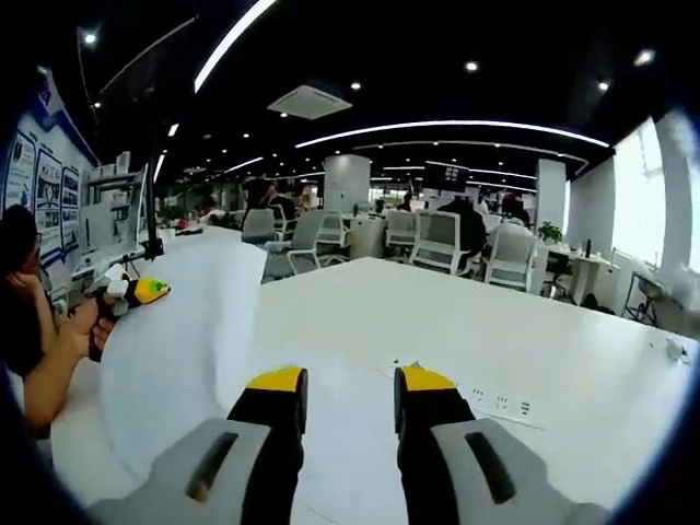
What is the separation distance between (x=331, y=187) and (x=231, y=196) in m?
2.67

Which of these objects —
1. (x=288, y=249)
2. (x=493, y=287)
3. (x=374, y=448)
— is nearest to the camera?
(x=374, y=448)

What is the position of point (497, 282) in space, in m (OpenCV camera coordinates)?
(1.405, 0.163, 1.885)

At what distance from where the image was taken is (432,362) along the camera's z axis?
1.143 feet

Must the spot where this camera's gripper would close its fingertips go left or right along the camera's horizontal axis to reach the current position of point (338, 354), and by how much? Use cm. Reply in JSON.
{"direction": "left", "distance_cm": 3.2}

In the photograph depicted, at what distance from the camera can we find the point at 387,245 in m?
3.61

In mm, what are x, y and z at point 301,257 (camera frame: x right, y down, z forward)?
(-486, -80, 2240)

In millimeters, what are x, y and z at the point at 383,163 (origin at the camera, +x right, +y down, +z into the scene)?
(890, -2775, 5776)

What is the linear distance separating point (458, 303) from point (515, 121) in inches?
155.36

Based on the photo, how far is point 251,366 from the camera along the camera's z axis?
31.9 cm

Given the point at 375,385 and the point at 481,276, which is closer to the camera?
the point at 375,385

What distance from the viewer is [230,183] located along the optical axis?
518.8 cm

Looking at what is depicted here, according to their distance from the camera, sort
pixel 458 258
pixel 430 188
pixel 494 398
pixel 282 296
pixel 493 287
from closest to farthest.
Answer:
pixel 494 398 → pixel 282 296 → pixel 493 287 → pixel 458 258 → pixel 430 188

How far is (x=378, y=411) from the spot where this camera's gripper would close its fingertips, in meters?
0.18

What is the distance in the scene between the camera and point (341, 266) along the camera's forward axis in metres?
0.91

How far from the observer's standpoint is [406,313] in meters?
0.53

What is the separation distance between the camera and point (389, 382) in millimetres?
306

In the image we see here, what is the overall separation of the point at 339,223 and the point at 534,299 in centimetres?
307.2

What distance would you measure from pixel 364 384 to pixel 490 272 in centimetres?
206.5

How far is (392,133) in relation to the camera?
183.85 inches

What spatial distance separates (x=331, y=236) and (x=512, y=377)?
3296 mm

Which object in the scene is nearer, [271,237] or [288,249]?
[288,249]

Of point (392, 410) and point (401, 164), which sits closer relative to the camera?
point (392, 410)

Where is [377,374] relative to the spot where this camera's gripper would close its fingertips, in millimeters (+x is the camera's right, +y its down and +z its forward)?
(31, 112, 196)

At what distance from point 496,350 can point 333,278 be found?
1.795ft

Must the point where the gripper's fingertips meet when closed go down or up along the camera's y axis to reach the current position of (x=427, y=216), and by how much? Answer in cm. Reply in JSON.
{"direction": "up", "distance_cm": 52.4}

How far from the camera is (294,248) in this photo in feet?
7.48
